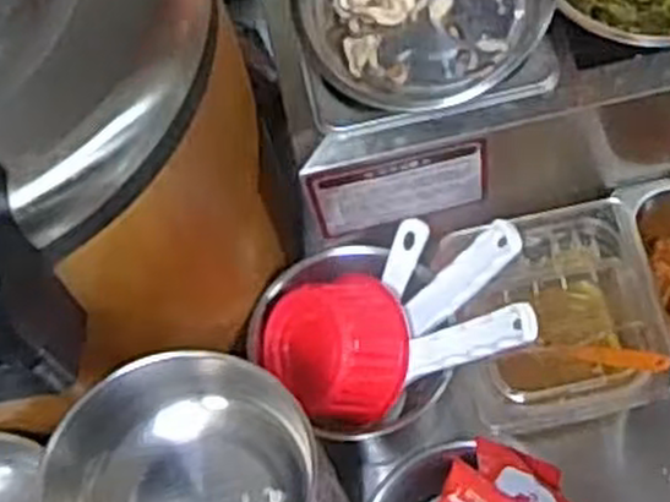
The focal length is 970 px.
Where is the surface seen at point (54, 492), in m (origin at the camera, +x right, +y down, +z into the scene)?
(-0.167, 0.149, 0.605)

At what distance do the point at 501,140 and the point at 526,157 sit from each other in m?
0.025

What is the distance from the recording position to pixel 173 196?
0.695 m

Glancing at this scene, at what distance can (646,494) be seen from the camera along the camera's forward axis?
0.747 metres

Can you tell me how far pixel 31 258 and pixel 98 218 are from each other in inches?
2.19

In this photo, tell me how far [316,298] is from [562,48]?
0.251 m

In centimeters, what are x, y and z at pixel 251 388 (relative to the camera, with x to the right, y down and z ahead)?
(-4.8, 8.5, 59.7)

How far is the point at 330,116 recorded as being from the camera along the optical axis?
70.9 centimetres

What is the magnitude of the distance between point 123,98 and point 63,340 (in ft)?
0.449

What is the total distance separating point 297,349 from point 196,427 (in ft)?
0.516

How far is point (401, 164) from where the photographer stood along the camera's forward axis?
697 millimetres

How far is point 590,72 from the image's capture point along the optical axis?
2.253 ft

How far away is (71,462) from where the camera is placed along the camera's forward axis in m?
0.609

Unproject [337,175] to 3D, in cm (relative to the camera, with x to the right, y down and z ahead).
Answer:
(0.5, -5.0, 69.4)

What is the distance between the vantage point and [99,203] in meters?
0.566

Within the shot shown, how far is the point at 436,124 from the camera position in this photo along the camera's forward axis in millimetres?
689

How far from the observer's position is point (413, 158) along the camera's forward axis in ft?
2.289
